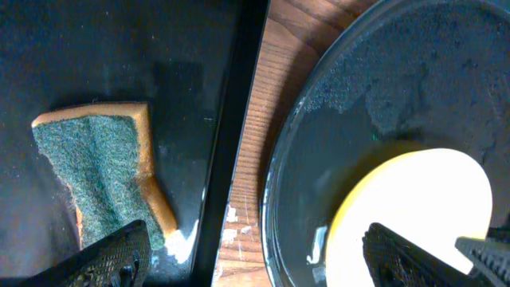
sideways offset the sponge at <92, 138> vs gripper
Left: 9.0 cm
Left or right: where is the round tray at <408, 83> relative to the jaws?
Right
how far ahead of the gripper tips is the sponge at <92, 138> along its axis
5.9 cm
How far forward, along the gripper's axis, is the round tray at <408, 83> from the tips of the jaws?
14.3 cm
